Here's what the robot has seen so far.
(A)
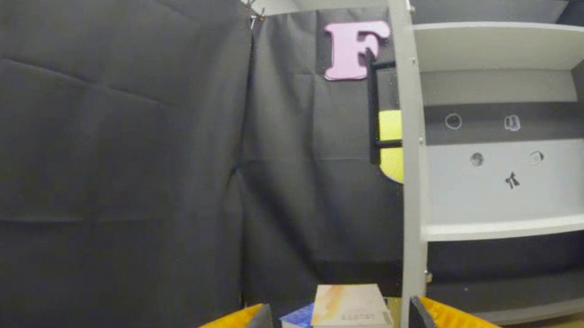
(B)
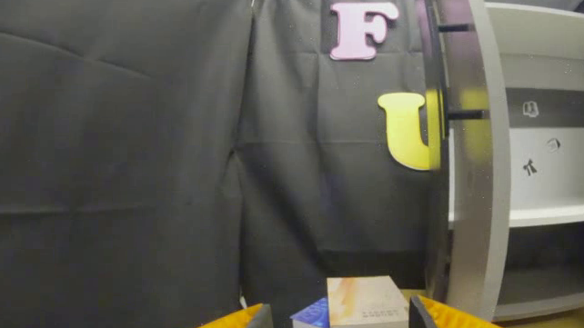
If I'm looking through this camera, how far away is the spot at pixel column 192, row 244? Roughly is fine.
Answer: 0.84m
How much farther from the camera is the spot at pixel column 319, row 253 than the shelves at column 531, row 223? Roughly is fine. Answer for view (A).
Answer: 0.63m
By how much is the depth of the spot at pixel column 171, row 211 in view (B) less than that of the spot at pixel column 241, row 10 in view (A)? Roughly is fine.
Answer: 0.47m
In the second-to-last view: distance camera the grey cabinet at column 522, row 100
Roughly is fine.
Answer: 0.61m
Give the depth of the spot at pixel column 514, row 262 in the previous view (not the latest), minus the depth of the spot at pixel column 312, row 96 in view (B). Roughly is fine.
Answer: -0.50m
